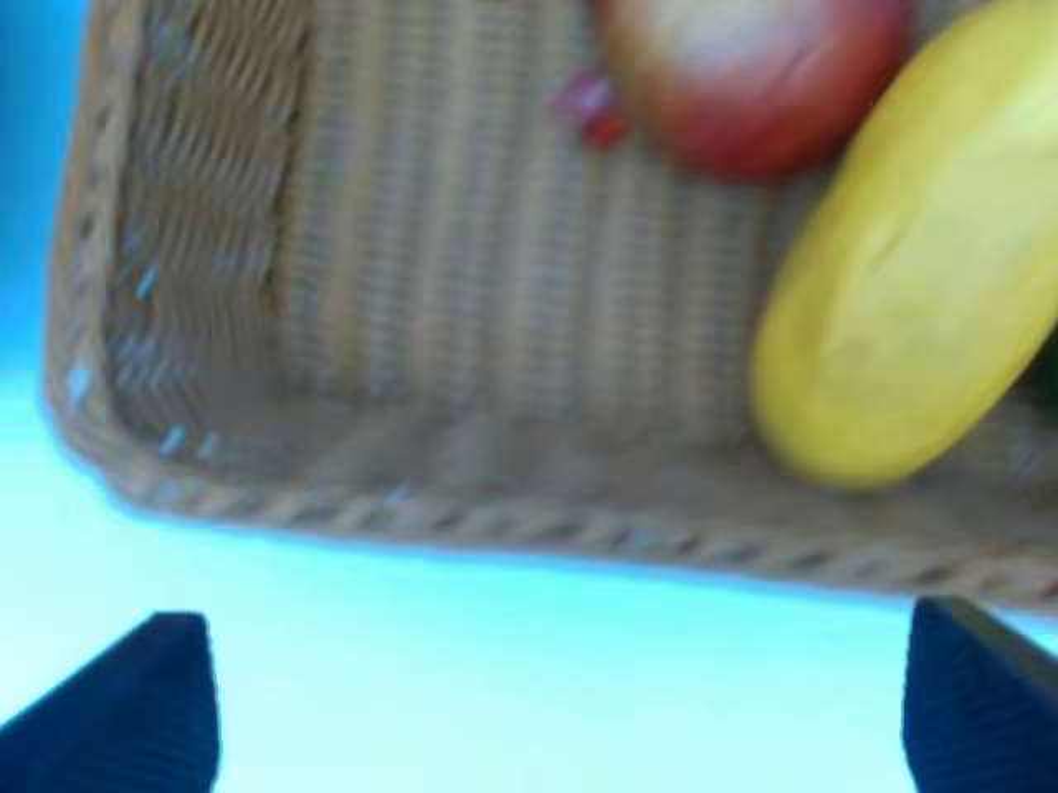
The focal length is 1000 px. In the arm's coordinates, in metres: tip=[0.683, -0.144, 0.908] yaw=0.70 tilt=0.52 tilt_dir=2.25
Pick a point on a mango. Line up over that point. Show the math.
Mango: at (911, 283)
Going straight down, the gripper lands at: (516, 578)
Gap right in the image ≈ 0.084 m
Gap up in the image ≈ 0.068 m
Image right, in the arm's axes = (cos(yaw), sin(yaw)) = (cos(0.70), sin(0.70)) = (0.765, 0.644)
Image up, in the arm's axes = (-sin(yaw), cos(yaw)) = (-0.644, 0.765)
Move = gap right * image right + gap up * image up = 0.084 * (0.765, 0.644) + 0.068 * (-0.644, 0.765) = (0.020, 0.106) m
Target = tip + move = (0.683, -0.144) + (0.020, 0.106) = (0.703, -0.038) m
Length of the move = sqrt(0.020^2 + 0.106^2) = 0.108 m
Lined up to begin with (within 0.02 m)? 0.108 >= 0.02, so no
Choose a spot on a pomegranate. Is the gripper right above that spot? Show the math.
Pomegranate: at (754, 85)
Going straight down, the gripper lands at: (516, 578)
Gap right in the image ≈ 0.055 m
Gap up in the image ≈ 0.120 m
Image right, in the arm's axes = (cos(yaw), sin(yaw)) = (cos(0.70), sin(0.70)) = (0.765, 0.644)
Image up, in the arm's axes = (-sin(yaw), cos(yaw)) = (-0.644, 0.765)
Move = gap right * image right + gap up * image up = 0.055 * (0.765, 0.644) + 0.120 * (-0.644, 0.765) = (-0.035, 0.127) m
Target = tip + move = (0.683, -0.144) + (-0.035, 0.127) = (0.648, -0.017) m
Length of the move = sqrt((-0.035)^2 + 0.127^2) = 0.132 m
Lined up (within 0.02 m)? 0.132 >= 0.02, so no
